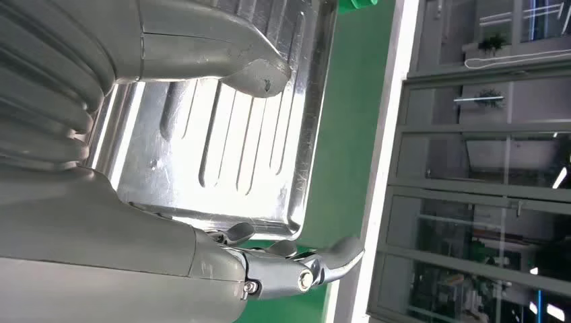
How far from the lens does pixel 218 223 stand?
25.2 cm

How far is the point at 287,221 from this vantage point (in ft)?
1.079

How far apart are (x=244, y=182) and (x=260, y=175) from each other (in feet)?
0.076

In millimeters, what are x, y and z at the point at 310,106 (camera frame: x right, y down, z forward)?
(31, -73, 362)

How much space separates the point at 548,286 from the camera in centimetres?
215.5

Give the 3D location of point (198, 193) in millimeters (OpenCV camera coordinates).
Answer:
(-70, 23, 237)

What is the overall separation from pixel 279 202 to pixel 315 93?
147mm

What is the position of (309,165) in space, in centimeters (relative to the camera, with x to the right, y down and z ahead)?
(3.0, 0.1, 34.9)

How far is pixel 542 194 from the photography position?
233.9cm

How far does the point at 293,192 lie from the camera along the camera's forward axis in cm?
33.7

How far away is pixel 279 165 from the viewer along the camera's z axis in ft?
1.044

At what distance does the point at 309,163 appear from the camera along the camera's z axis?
350 millimetres

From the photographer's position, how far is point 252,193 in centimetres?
28.7

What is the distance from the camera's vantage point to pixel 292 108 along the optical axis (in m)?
0.336
